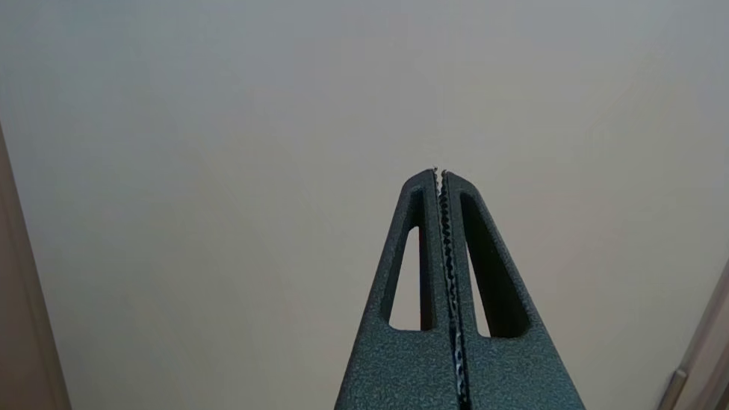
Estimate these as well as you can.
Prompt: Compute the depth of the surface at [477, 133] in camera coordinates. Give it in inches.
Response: Around 21.3in

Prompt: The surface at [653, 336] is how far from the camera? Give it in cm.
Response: Around 65.1cm

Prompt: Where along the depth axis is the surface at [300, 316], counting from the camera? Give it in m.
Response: Around 0.652m

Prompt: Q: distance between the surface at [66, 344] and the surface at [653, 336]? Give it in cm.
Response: Around 82.4cm

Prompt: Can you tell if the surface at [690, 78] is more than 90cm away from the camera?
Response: No

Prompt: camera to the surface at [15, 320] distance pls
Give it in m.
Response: Around 0.736m

